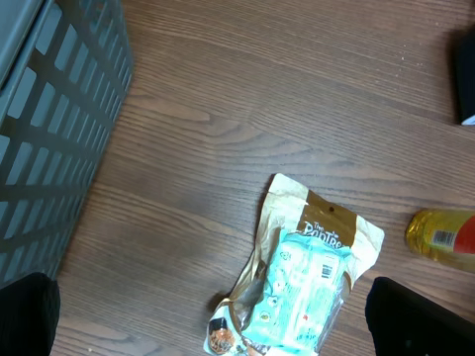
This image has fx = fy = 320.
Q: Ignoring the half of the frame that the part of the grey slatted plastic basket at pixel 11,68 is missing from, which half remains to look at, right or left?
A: Left.
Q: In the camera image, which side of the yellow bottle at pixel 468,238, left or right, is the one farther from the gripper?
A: Right.
